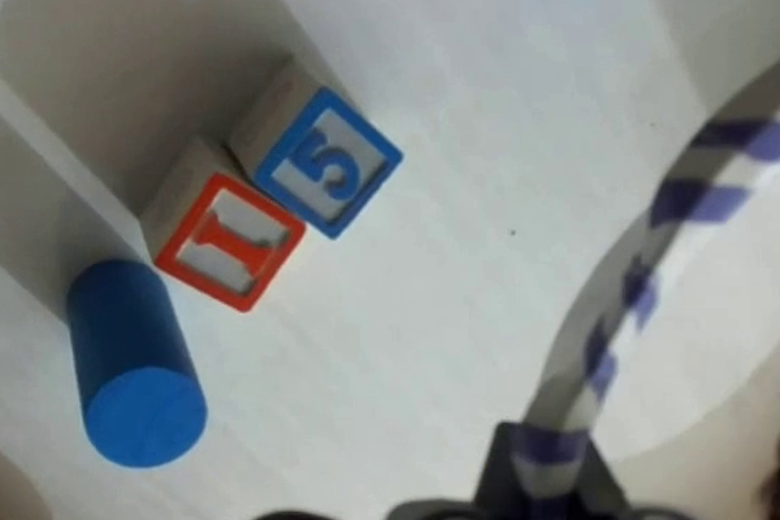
Pushing it away from the image centre, which direction does the blue cylinder near column 138, row 364 go: left or right? Left.
If this image were displayed mirrored, would the blue cylinder near column 138, row 364 show up on the left or right half? Right.
